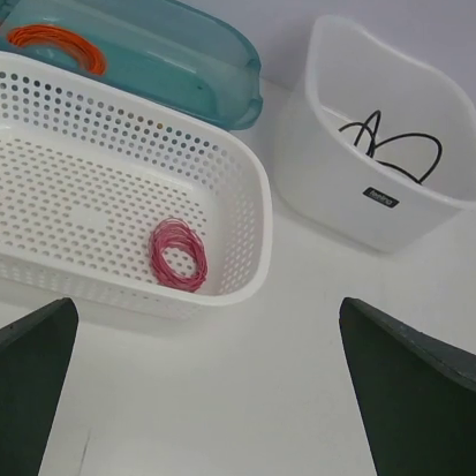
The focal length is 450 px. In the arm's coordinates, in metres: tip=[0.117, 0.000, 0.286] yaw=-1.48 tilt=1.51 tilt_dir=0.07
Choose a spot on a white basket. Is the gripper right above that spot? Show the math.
White basket: at (28, 172)
Spot straight below the gripper: (88, 467)
Error right in the image ≈ -0.114 m
Error up in the image ≈ 0.294 m
Image right, in the arm's axes = (cos(yaw), sin(yaw)) = (cos(-1.48), sin(-1.48)) = (0.091, -0.996)
Image up, in the arm's axes = (-sin(yaw), cos(yaw)) = (0.996, 0.091)
Move = error right × image right + error up × image up = -0.114 × (0.091, -0.996) + 0.294 × (0.996, 0.091) = (0.282, 0.140) m
Goal = tip + move = (0.117, 0.000) + (0.282, 0.140) = (0.399, 0.140) m
Length of the move = √(0.282² + 0.140²) = 0.315 m
Lined up (within 0.02 m)? 0.315 ≥ 0.02, so no
